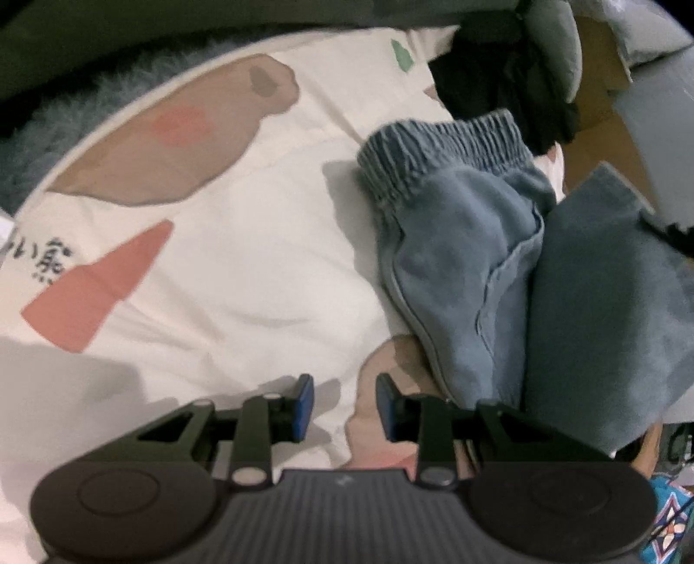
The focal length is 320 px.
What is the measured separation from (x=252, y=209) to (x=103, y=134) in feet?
0.382

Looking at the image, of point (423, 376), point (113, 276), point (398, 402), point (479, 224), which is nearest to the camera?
point (398, 402)

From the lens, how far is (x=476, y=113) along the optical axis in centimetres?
32.7

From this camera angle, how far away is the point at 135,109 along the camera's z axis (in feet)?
0.495

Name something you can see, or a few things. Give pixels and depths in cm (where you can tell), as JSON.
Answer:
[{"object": "cardboard box", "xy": [603, 113]}, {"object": "white patterned bed sheet", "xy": [243, 260], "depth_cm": 17.7}, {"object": "elastic waistband", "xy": [438, 148], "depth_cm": 19.0}]

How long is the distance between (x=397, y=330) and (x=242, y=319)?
108 mm

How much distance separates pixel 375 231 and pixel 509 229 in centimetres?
9.9

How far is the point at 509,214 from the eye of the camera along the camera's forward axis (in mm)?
205

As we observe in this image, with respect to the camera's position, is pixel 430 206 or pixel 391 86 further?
pixel 391 86

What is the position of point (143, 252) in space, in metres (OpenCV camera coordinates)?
(-0.109, -0.025, 0.148)

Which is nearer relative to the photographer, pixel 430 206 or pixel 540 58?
pixel 430 206

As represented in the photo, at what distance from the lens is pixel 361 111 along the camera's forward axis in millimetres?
245

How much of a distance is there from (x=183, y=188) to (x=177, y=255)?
0.042m

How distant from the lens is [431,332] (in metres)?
0.206

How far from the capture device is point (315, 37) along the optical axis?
0.236m

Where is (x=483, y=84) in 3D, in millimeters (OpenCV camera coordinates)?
(175, -275, 317)

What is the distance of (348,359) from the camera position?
20.3 centimetres

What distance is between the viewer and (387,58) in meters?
0.279
